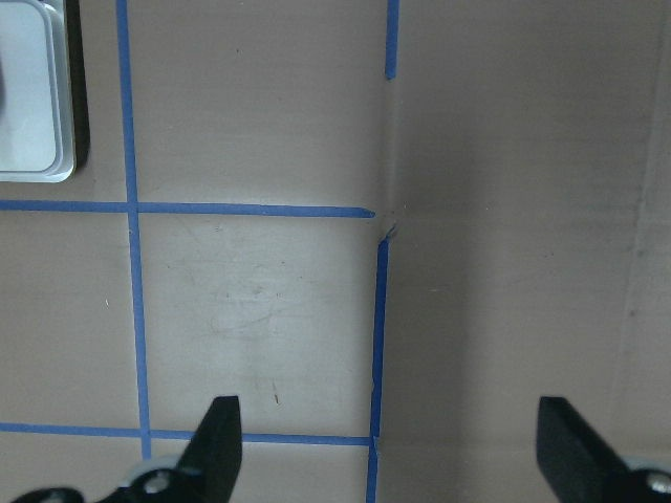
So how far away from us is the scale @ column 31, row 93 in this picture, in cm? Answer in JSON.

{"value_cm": 42.1}

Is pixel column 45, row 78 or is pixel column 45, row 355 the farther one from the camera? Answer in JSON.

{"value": "pixel column 45, row 355"}

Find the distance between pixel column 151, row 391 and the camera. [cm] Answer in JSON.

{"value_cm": 49.3}

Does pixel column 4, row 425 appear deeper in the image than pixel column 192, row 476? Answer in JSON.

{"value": true}

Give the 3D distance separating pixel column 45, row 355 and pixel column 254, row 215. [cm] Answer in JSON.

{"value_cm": 25.9}

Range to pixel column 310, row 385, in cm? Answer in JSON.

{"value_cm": 48.9}

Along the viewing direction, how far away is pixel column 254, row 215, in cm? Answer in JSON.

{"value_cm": 45.9}

